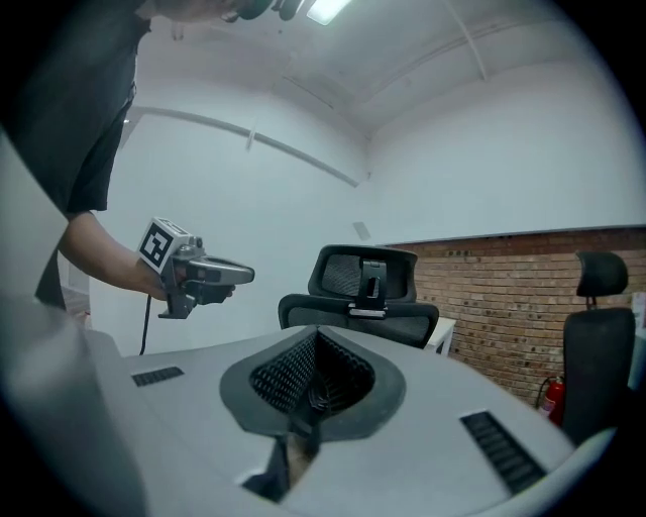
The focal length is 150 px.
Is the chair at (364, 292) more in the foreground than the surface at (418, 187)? yes
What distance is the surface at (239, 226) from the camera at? about 1.08 m
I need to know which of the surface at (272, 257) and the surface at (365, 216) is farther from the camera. the surface at (365, 216)
